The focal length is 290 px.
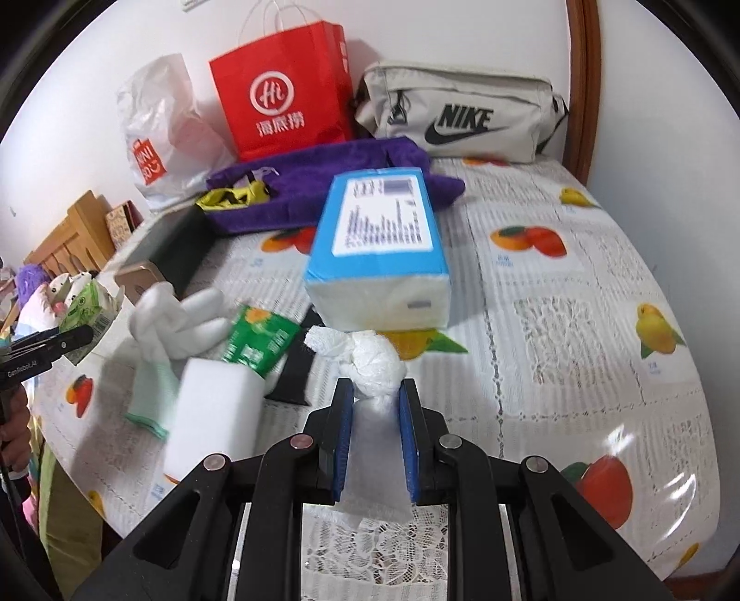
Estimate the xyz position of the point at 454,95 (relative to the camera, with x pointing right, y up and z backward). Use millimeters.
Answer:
(124, 347, -342)

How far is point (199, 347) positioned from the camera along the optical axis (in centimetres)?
20.5

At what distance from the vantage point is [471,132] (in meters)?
0.37

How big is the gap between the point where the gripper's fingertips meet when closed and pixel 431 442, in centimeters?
5.4

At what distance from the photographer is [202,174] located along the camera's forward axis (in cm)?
43.6

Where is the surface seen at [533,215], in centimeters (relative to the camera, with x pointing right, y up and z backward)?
(18.6, 11.8, -28.8)

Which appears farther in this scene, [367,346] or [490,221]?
[490,221]

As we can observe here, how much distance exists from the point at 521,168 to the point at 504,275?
0.30 meters

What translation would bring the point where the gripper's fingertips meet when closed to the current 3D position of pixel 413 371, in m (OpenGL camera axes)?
(0.023, -0.001, -0.052)

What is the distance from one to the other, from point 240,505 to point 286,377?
13.0cm

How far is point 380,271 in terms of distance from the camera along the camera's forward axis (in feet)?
0.54

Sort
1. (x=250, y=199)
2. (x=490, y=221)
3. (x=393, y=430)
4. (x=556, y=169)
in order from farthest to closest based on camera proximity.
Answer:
(x=556, y=169) → (x=250, y=199) → (x=490, y=221) → (x=393, y=430)

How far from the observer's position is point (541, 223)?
0.900ft

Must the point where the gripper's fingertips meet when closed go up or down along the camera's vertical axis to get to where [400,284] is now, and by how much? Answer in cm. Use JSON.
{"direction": "up", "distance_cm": 5.4}

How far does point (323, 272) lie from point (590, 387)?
196mm

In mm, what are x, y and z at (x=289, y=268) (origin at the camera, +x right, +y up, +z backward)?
(-85, 45, -268)

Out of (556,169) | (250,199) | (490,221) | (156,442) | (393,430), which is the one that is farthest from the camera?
(556,169)

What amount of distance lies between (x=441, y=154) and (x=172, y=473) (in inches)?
20.59

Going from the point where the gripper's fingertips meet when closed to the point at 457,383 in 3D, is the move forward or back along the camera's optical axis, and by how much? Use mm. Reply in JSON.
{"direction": "forward", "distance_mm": 41}

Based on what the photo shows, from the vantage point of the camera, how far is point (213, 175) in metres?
0.42

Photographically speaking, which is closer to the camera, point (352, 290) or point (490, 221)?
point (352, 290)

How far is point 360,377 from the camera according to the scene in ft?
0.38

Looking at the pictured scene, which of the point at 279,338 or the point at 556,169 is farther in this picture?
the point at 556,169

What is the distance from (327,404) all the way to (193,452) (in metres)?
0.09

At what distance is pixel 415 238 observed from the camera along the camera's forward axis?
7.06 inches

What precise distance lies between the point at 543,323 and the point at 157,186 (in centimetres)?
67.4

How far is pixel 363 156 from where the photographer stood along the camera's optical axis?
41.5 cm
